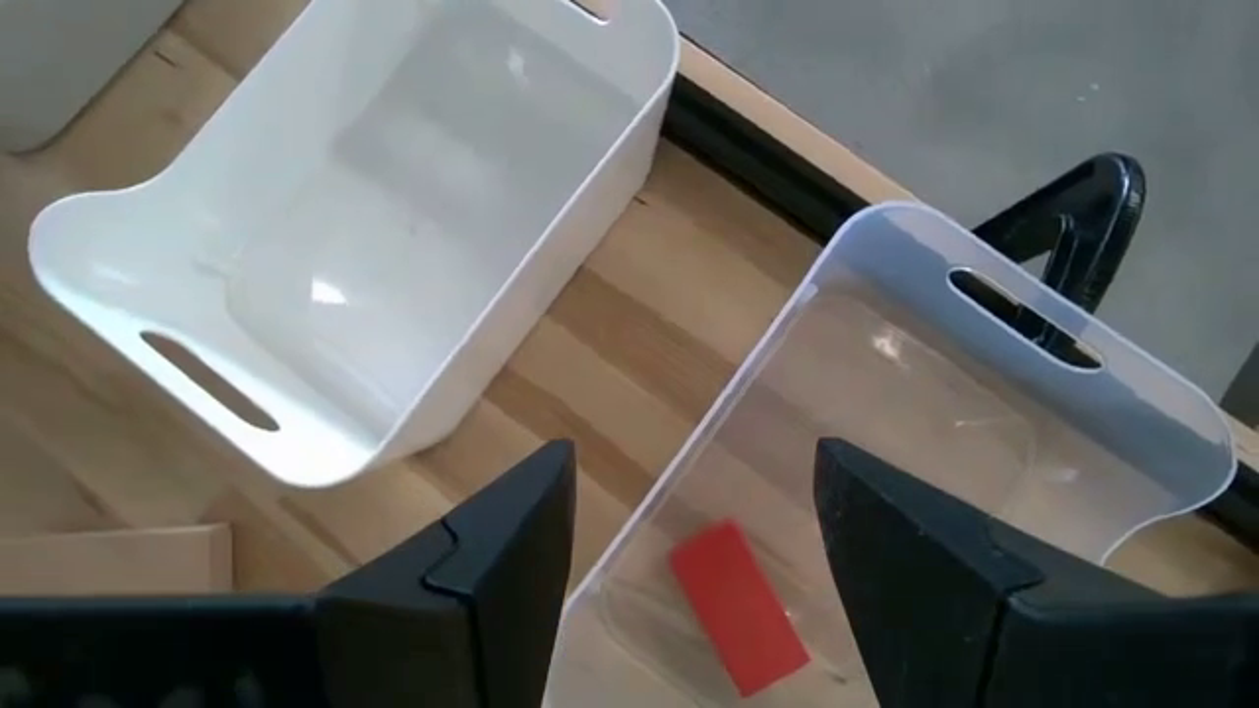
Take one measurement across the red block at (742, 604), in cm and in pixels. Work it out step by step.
Real size ≈ 3.1 cm
Edges: (703, 626), (772, 588)
Size in pixels = √((772 − 703)² + (626 − 588)²) = 79 px
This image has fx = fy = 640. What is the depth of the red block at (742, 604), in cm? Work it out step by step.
Distance = focal length × real size ÷ size in pixels = 640 × 3.1 ÷ 79 = 25.1 cm
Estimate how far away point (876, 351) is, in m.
0.279
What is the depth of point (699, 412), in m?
0.277
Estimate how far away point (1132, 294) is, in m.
1.176
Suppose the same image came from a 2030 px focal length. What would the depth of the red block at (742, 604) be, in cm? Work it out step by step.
Distance = focal length × real size ÷ size in pixels = 2030 × 3.1 ÷ 79 = 79.7 cm
